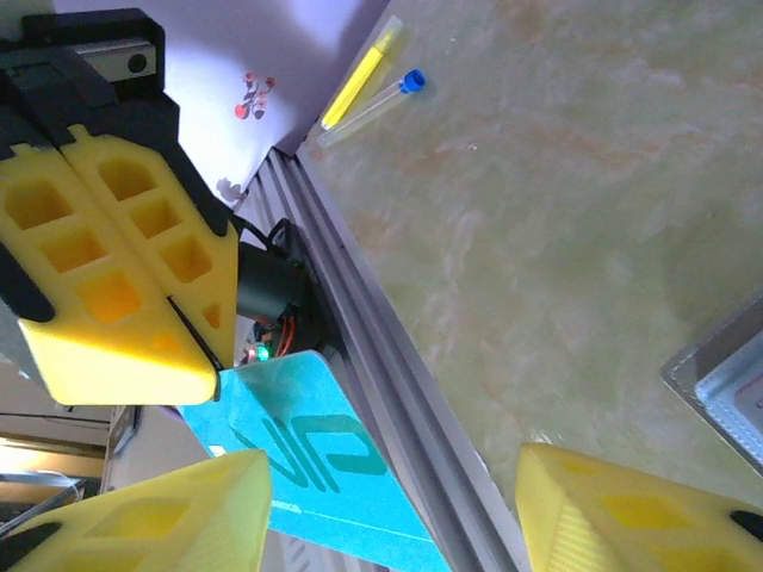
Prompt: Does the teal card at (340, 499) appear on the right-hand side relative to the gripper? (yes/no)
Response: No.

